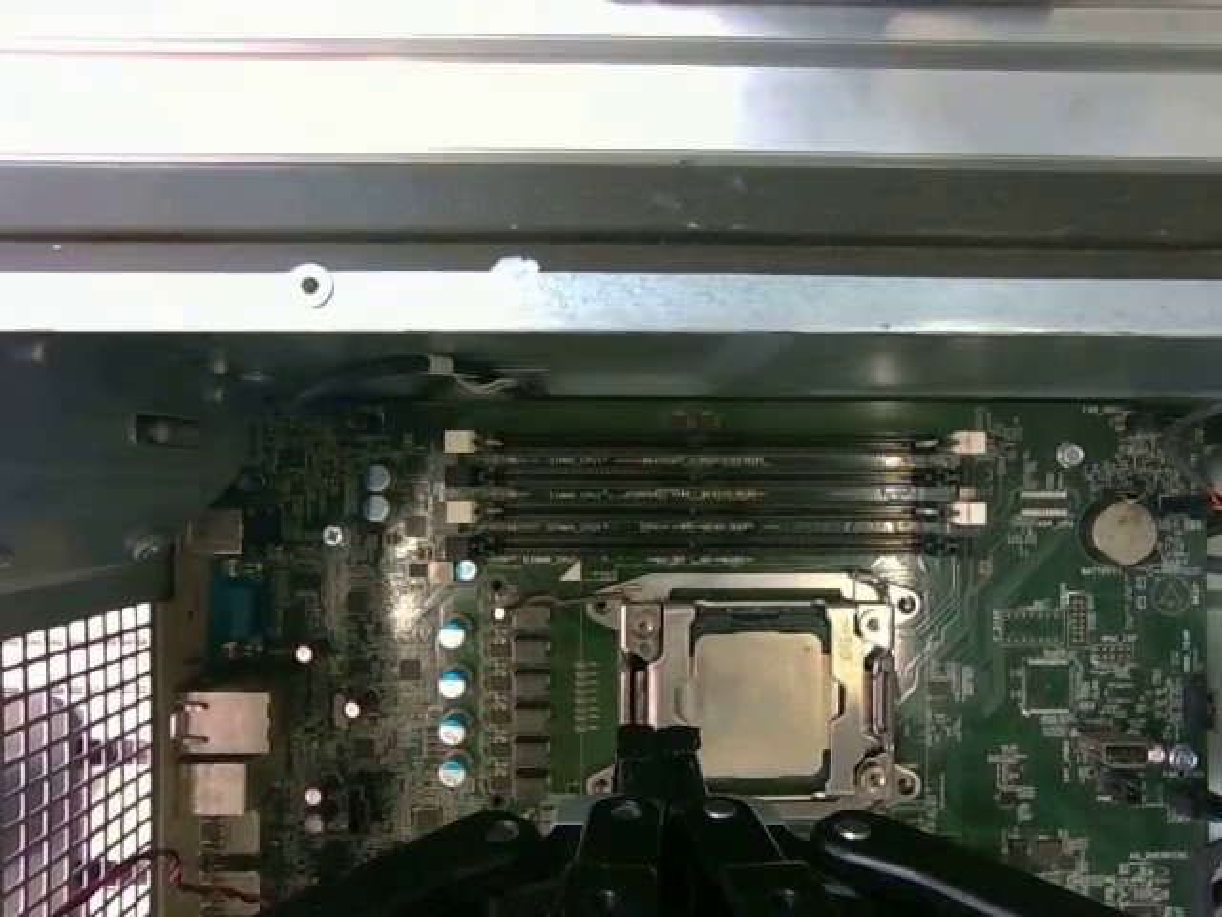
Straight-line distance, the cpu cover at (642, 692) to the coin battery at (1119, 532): 15.3 cm.
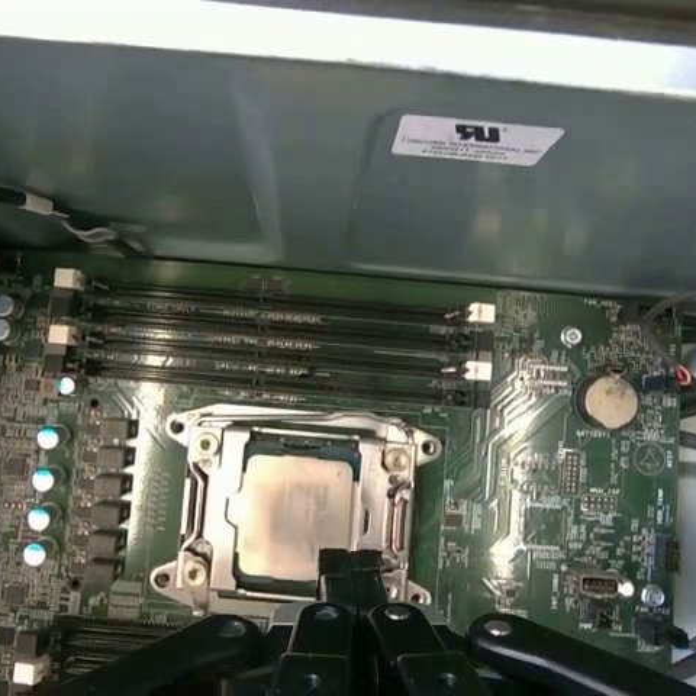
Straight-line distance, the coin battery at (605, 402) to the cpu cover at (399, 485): 8.2 cm.
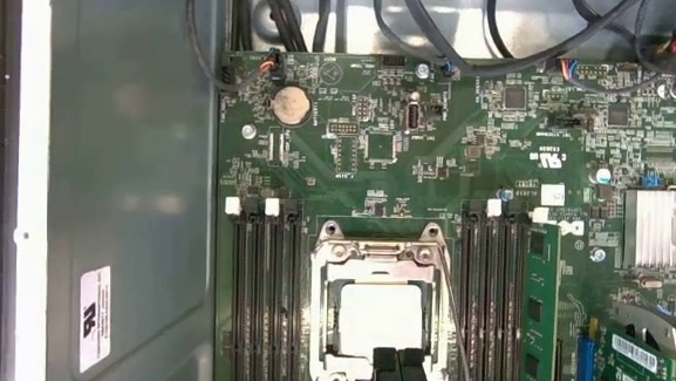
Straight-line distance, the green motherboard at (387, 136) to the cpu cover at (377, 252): 6.3 cm.
